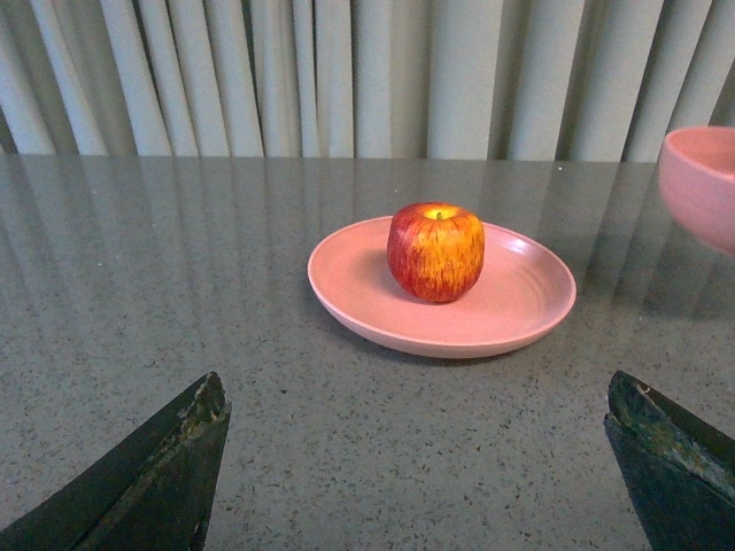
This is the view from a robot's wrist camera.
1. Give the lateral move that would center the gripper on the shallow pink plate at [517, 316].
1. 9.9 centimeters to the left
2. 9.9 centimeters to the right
2
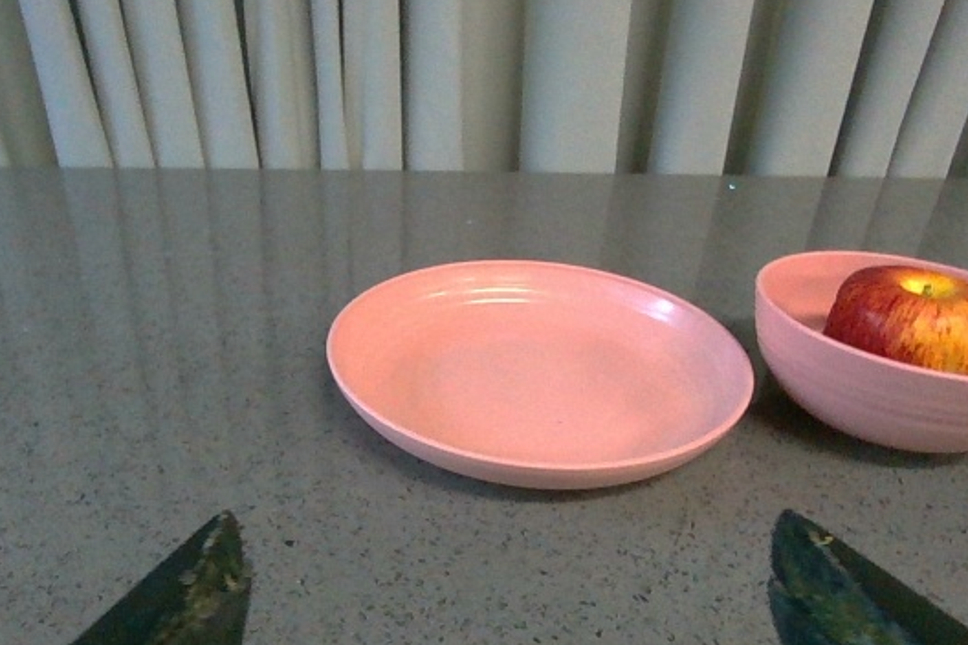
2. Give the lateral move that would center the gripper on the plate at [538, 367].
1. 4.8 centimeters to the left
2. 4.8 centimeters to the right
2
